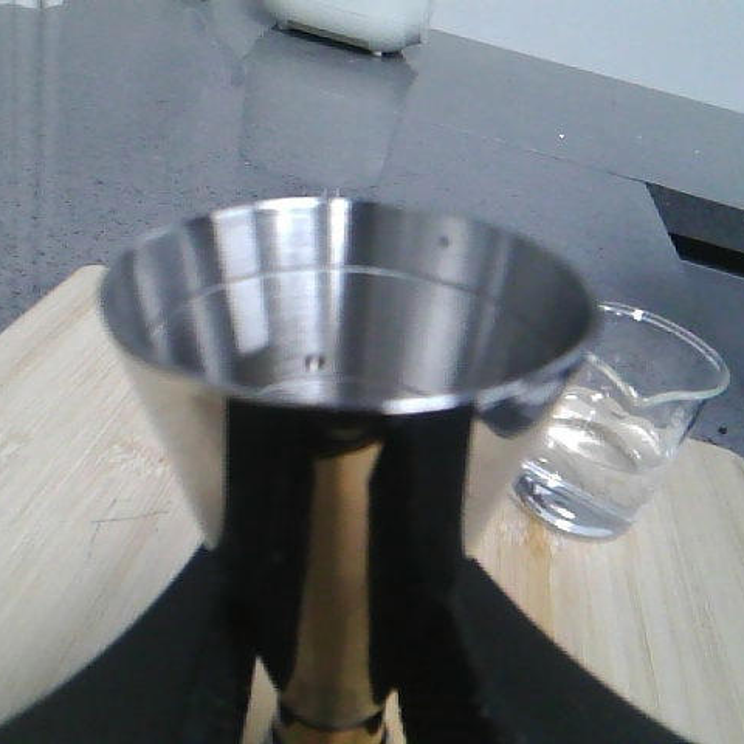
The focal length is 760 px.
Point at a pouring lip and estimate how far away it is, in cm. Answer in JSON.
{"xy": [481, 396], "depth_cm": 6.2}
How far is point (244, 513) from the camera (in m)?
0.070
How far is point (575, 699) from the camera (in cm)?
6.8
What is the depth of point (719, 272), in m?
0.739
